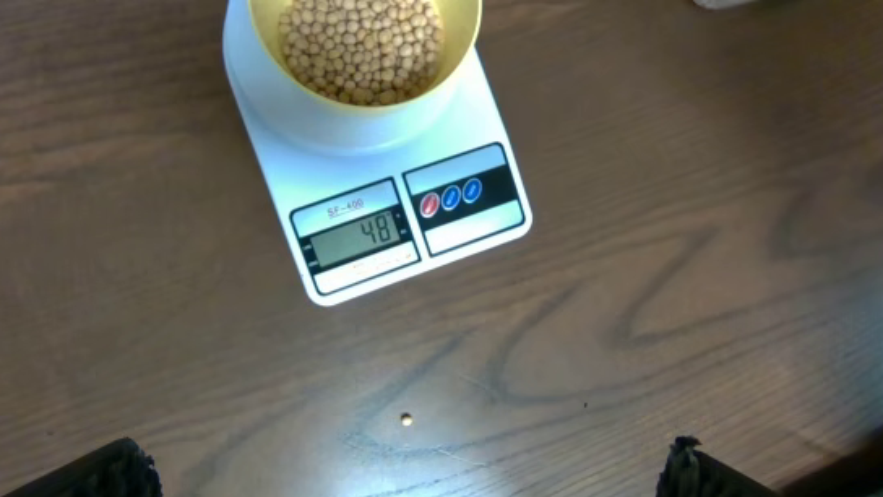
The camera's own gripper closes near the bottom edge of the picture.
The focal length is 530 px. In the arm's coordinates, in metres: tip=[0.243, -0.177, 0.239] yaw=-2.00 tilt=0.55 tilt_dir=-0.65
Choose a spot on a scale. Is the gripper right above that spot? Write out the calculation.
Scale: pixel (398, 194)
Where the gripper would land: (359, 374)
Offset right in the picture: about 0.021 m
Offset up in the picture: about 0.113 m
Picture right, in the arm's axes = (cos(yaw), sin(yaw)) = (cos(-2.00), sin(-2.00)) = (-0.416, -0.909)
Picture up, in the arm's axes = (-sin(yaw), cos(yaw)) = (0.909, -0.416)
Move = offset right * picture right + offset up * picture up = 0.021 * (-0.416, -0.909) + 0.113 * (0.909, -0.416) = (0.094, -0.066) m
Goal = tip + move = (0.243, -0.177) + (0.094, -0.066) = (0.337, -0.243) m
Length of the move = sqrt(0.094^2 + (-0.066)^2) = 0.115 m
Lined up (within 0.02 m)? 0.115 >= 0.02, so no
